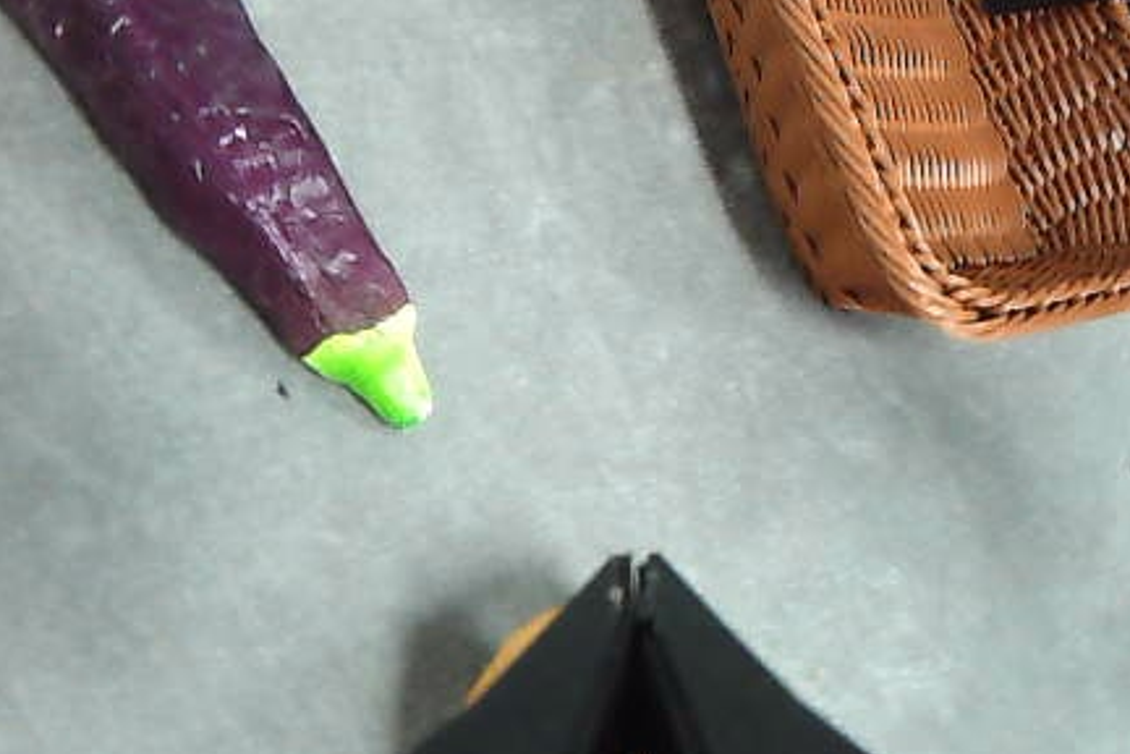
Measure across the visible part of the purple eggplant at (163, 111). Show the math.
True size ≈ 4.0 cm
Edge pixels: (109, 146), (263, 47)
Size in pixels = √((263 - 109)² + (146 - 47)²) = 183 px
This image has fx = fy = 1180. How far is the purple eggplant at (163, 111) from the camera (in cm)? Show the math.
Distance = focal length · true size / size in pixels = 1180 · 4.0 / 183 = 25.8 cm
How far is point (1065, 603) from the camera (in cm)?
41.4
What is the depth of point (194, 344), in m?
0.264
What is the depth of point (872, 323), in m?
0.406
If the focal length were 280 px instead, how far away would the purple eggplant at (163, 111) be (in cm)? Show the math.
Distance = focal length · true size / size in pixels = 280 · 4.0 / 183 = 6.1 cm
